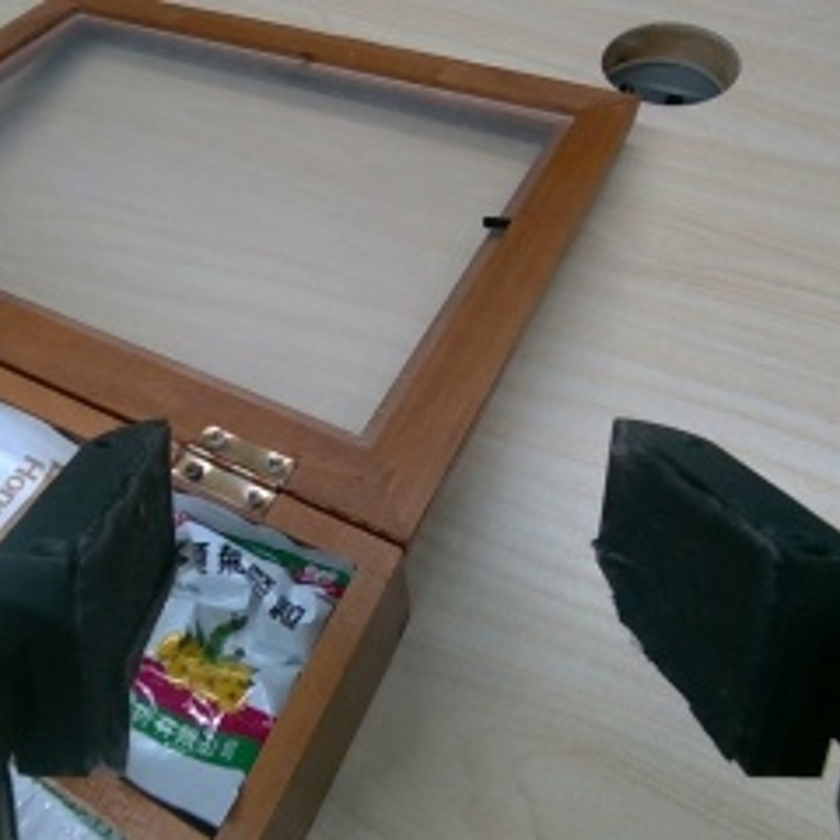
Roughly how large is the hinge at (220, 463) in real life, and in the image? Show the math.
Real size: about 2.4 cm
Edge pixels: (187, 447), (279, 491)
Size in pixels = sqrt((279 - 187)^2 + (491 - 447)^2) = 102 px
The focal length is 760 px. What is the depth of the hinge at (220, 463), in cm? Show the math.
Distance from the camera = focal length * real size / size in pixels = 760 * 2.4 / 102 = 17.9 cm
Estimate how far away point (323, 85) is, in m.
0.306
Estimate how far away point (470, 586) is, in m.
0.202
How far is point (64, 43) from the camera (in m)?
0.348
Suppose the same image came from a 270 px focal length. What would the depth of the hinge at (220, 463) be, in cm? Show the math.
Distance from the camera = focal length * real size / size in pixels = 270 * 2.4 / 102 = 6.4 cm
